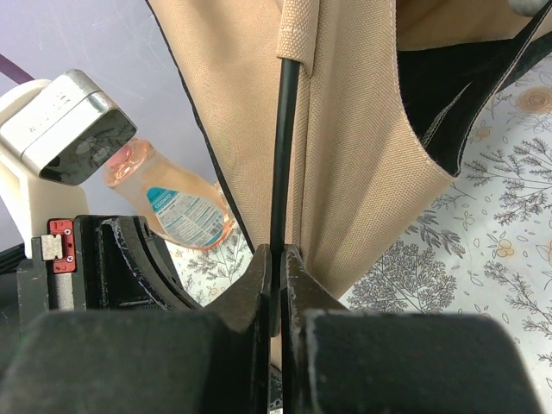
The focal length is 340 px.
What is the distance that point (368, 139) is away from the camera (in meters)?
0.136

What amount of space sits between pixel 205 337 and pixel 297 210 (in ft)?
0.348

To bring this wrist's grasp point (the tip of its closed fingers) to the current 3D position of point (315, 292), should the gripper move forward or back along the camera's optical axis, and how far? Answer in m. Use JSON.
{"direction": "back", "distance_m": 0.059}

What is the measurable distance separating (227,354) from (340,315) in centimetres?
1.5

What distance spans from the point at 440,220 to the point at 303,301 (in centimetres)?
30.5

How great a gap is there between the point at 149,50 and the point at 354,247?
16.08 inches

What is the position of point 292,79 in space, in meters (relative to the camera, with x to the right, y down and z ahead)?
(0.004, -0.043, 0.110)

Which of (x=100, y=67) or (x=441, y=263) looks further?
(x=100, y=67)

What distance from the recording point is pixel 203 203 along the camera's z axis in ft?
1.339

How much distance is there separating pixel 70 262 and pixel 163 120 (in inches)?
15.83

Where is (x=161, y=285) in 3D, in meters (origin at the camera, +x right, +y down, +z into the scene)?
(-0.053, 0.033, 0.150)

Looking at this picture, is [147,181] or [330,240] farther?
[147,181]

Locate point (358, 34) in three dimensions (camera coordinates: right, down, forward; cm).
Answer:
(3.0, -6.7, 12.7)

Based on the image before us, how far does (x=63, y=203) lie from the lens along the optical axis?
15.0 centimetres

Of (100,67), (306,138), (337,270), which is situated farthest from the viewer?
(100,67)

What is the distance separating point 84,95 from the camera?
0.457 ft

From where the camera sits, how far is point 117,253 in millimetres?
142

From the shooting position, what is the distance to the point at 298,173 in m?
0.130

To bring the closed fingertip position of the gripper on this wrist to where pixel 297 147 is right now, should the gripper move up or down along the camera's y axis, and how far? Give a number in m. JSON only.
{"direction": "up", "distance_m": 0.043}

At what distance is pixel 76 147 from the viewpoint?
0.143 meters

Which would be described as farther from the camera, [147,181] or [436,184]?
[147,181]

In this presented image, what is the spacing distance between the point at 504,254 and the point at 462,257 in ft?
0.113

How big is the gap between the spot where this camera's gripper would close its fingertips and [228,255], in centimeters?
29.9

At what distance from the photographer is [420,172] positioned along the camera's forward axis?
0.127m

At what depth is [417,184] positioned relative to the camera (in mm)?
129

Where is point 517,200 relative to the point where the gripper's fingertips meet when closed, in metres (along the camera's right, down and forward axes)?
(0.231, -0.029, 0.172)

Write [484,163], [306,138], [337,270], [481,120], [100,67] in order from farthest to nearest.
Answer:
[100,67]
[481,120]
[484,163]
[337,270]
[306,138]
